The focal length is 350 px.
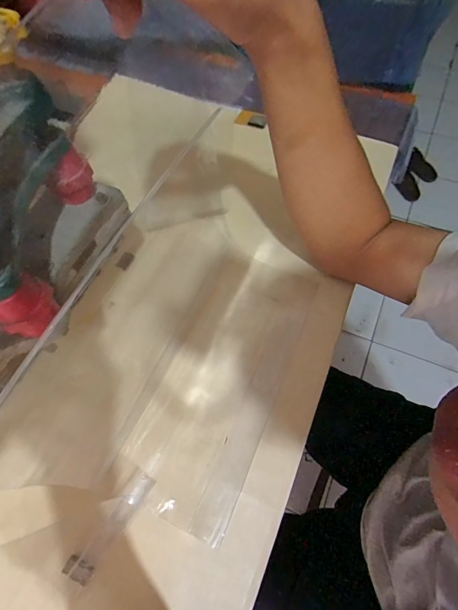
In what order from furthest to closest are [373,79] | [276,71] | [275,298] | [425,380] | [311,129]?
[425,380]
[373,79]
[275,298]
[311,129]
[276,71]

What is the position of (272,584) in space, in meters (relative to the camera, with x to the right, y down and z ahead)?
(0.061, 0.399, 0.492)

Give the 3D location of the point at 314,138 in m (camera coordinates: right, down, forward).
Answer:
(0.065, -0.127, 0.263)

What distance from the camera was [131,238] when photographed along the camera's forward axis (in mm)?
432

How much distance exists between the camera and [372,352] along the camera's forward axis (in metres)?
1.273

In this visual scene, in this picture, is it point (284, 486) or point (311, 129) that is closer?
point (311, 129)

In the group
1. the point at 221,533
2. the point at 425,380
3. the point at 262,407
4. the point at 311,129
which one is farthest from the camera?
the point at 425,380

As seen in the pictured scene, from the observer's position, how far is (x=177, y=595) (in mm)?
269

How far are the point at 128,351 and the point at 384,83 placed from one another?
22.69 inches

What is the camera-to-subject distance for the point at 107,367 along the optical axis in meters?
0.359

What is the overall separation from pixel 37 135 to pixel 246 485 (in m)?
0.317

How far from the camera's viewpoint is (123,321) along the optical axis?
1.249 feet

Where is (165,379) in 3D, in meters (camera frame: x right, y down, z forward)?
(-0.064, 0.075, 0.350)

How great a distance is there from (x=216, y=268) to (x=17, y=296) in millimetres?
239

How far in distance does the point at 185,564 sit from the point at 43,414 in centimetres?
19.0

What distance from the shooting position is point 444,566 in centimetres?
39.0

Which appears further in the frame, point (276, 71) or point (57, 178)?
point (57, 178)

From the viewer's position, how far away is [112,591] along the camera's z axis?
0.900ft

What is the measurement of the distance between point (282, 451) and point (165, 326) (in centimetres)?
17.3

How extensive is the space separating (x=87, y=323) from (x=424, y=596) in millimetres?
486

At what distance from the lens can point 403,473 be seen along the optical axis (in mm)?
489

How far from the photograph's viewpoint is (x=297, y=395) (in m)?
0.341

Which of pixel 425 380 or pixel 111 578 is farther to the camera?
pixel 425 380
